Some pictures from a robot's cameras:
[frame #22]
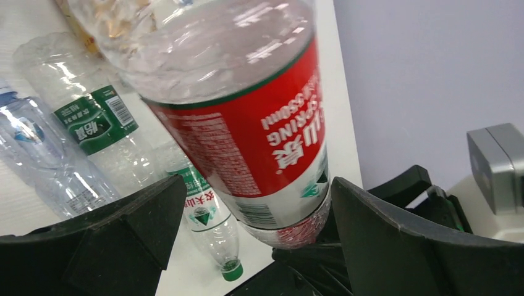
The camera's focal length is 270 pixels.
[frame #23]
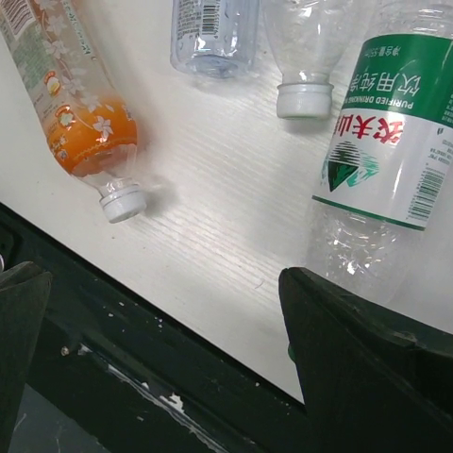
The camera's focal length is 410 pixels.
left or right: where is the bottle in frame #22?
Left.

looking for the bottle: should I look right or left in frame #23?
Left.

